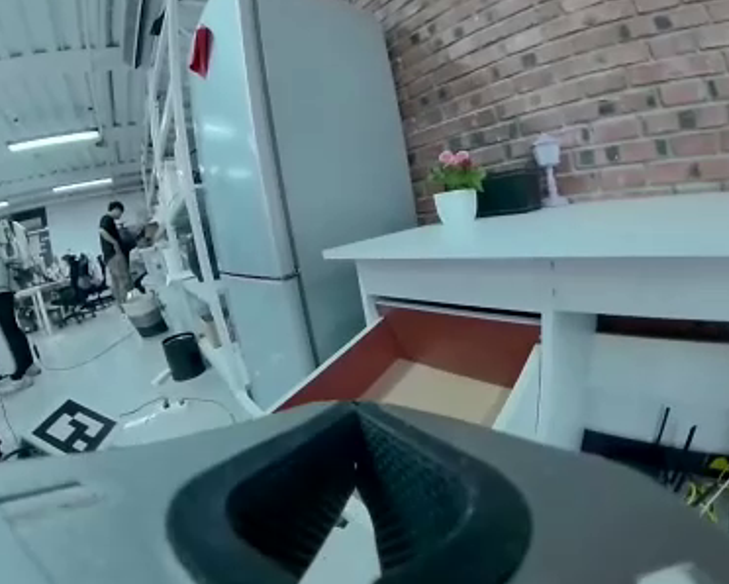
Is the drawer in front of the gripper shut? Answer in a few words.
No, it's pulled open.

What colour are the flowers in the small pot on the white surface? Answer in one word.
Pink

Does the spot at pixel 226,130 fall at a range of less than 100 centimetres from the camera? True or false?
true

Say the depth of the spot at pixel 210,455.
7.1 centimetres

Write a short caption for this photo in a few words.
Gripper facing an open, empty drawer

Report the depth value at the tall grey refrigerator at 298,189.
67.9 centimetres

